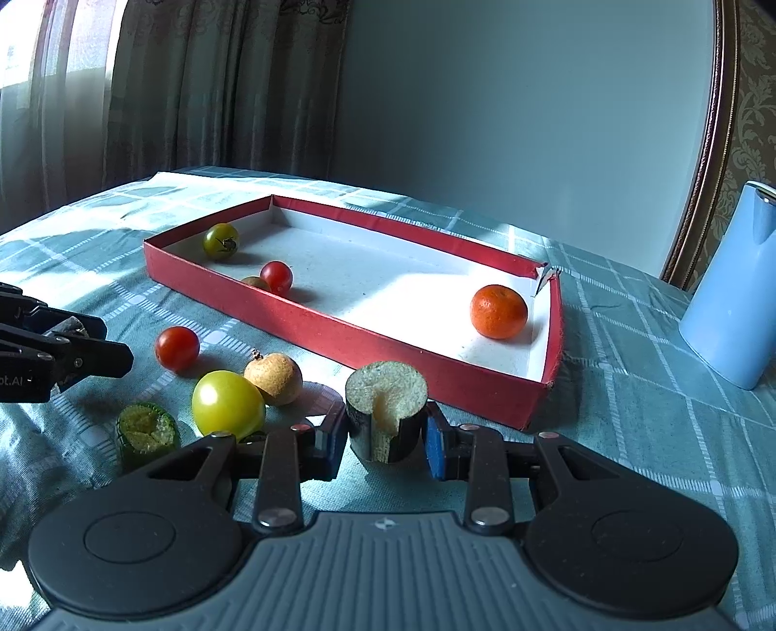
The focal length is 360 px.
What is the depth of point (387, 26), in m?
0.961
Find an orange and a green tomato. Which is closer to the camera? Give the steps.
Orange: at (497, 309), depth: about 24.9 cm
Green tomato: at (224, 402), depth: about 14.4 cm
Depths: 14.4 < 24.9
Closer: green tomato
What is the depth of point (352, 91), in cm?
113.3
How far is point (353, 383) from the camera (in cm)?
13.4
